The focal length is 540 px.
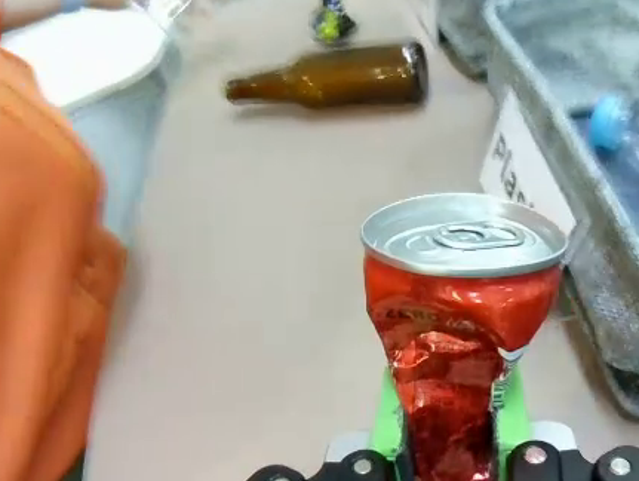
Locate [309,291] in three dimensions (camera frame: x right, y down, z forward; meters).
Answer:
(-0.007, 0.034, 0.354)

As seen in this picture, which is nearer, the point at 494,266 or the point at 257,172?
the point at 494,266

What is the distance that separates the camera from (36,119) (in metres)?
0.328

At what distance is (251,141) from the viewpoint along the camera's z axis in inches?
19.34

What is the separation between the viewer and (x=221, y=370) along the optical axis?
1.094ft

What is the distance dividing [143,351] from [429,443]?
28.5 cm

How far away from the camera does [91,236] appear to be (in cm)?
37.5

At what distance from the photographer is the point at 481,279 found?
0.363 ft

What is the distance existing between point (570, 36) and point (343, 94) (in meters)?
0.198

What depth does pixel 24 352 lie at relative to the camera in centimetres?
30.7

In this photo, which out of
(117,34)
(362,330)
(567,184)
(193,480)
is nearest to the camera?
(567,184)

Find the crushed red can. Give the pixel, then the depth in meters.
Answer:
[454,340], 0.116 meters

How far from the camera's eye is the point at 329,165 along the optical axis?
0.432m

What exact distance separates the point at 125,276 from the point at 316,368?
0.198 m

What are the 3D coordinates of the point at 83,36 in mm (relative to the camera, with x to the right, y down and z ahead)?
(-488, -418, 980)

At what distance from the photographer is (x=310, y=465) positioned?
274mm

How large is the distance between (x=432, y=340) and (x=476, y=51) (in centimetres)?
38.9

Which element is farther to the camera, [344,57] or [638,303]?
[344,57]
